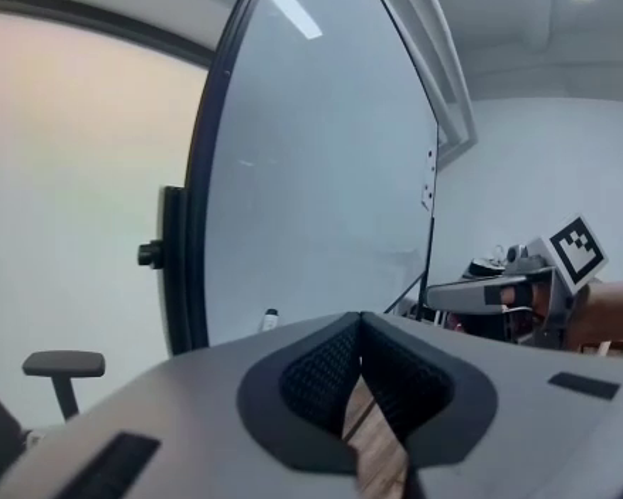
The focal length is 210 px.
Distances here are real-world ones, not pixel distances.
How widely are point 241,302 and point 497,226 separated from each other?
91.78 inches

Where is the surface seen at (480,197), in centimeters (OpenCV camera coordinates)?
(169.0, -47.4, 169.0)

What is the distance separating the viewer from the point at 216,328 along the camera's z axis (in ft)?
0.768

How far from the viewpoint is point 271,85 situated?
210 mm

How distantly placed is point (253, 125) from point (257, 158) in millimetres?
37

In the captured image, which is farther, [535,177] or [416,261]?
[535,177]

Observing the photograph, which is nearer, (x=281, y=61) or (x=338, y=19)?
(x=281, y=61)

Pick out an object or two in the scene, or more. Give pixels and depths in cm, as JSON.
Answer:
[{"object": "whiteboard", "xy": [321, 132], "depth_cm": 29.4}]

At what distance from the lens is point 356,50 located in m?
0.301

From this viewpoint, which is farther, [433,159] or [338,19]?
[433,159]

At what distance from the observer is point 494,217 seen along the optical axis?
161.6 cm

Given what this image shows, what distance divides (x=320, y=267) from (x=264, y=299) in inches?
4.48

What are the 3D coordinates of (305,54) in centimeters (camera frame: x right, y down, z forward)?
(-2.1, -26.9, 22.7)

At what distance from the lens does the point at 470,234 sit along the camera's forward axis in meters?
1.804

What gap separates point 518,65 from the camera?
1077 mm

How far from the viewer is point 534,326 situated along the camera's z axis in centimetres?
14.1

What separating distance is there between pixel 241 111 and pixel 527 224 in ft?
7.939

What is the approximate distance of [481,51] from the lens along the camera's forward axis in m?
1.311
